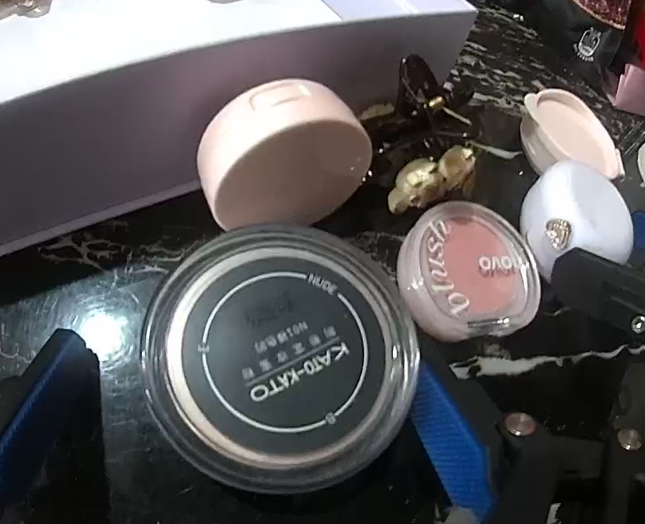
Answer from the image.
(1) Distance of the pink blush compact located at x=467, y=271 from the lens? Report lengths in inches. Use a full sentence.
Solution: The pink blush compact located at x=467, y=271 is at a depth of 5.6 inches.
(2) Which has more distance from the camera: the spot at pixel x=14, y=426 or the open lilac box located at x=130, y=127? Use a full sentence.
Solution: Of the open lilac box located at x=130, y=127 and the spot at pixel x=14, y=426, the one sitting further away is the open lilac box located at x=130, y=127.
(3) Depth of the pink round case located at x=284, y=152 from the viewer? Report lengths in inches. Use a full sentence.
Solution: The pink round case located at x=284, y=152 sits 4.2 inches from the camera.
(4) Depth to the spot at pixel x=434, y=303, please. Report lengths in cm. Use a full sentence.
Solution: Along the camera's viewing axis, the spot at pixel x=434, y=303 is 13.4 centimeters out.
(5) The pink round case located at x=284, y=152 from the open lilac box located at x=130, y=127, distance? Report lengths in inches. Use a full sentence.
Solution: The real-world distance between the pink round case located at x=284, y=152 and the open lilac box located at x=130, y=127 is approximately 1.7 inches.
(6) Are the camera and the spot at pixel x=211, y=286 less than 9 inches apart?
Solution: yep
